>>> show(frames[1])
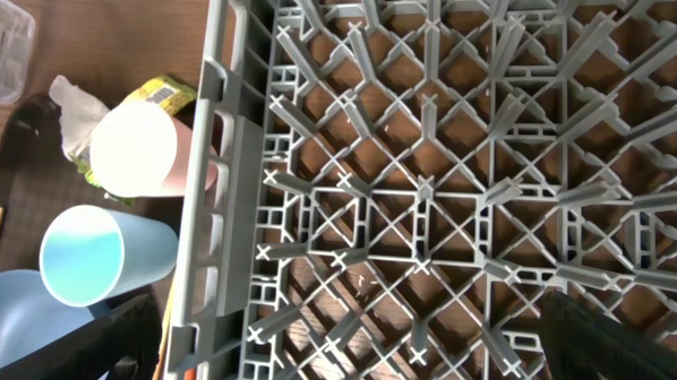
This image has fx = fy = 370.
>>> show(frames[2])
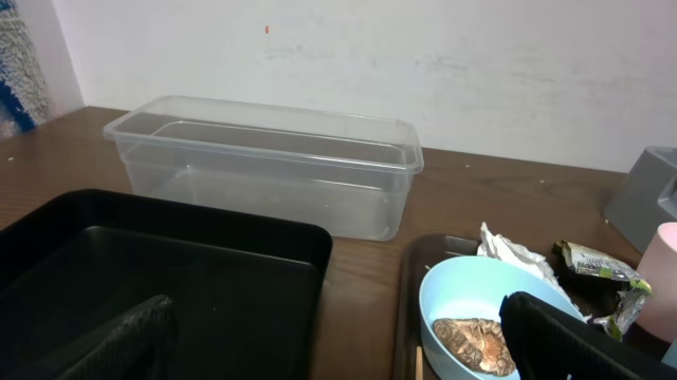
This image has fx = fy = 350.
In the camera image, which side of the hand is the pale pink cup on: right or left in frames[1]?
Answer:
Left.
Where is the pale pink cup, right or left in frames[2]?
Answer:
Right.
